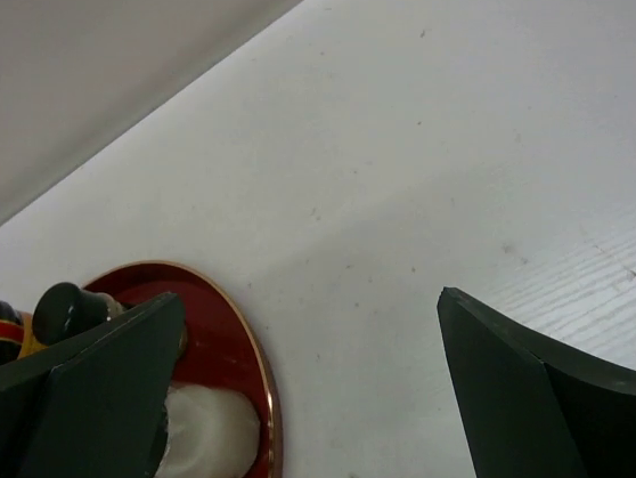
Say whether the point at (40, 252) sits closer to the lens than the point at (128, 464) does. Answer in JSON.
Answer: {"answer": false}
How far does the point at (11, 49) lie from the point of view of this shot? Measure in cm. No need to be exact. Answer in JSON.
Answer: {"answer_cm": 44}
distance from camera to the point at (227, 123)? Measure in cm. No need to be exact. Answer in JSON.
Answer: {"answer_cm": 45}
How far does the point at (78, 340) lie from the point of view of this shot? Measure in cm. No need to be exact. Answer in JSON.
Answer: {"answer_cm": 10}
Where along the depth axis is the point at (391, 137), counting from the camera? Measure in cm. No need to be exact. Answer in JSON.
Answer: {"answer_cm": 35}
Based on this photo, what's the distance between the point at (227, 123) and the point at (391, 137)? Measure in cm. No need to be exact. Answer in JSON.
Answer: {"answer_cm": 18}
